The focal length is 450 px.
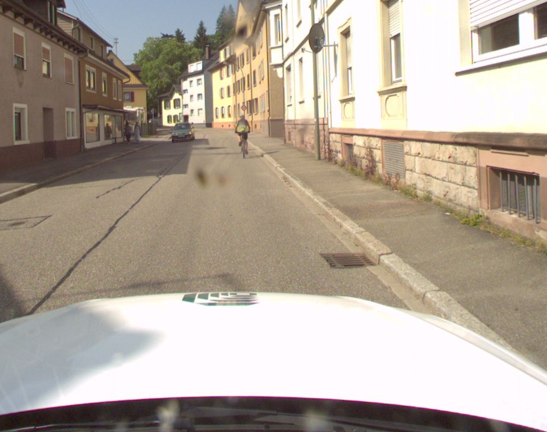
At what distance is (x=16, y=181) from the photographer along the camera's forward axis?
11842 millimetres

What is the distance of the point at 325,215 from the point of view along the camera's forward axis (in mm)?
7483

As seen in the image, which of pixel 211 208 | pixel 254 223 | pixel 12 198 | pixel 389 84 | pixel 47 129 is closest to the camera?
pixel 254 223

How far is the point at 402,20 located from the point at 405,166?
267cm

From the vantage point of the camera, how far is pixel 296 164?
13.8m

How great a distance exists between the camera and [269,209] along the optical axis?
794cm

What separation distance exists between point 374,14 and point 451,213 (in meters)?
5.01

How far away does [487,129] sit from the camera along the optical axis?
5732 millimetres

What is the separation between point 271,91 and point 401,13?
83.9ft

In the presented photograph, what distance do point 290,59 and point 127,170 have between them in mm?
10724

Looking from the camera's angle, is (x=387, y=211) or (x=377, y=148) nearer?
(x=387, y=211)

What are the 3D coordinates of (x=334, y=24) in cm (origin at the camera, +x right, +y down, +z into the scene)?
(176, -542, 1264)

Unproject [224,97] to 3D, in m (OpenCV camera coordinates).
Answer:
(-7.22, -17.00, 64.37)

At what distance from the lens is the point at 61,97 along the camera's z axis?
19.3 metres

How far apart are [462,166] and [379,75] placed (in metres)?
3.77

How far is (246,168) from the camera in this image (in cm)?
1439

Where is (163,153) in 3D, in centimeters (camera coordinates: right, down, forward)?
(-535, -294, 2152)

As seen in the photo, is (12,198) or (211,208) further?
(12,198)

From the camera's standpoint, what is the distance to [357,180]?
10.1 metres

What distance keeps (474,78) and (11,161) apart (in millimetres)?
14449

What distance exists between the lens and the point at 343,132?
12519 mm

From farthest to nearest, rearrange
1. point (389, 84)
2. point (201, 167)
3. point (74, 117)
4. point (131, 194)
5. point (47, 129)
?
point (74, 117)
point (47, 129)
point (201, 167)
point (131, 194)
point (389, 84)

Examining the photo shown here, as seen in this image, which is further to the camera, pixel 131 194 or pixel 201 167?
pixel 201 167
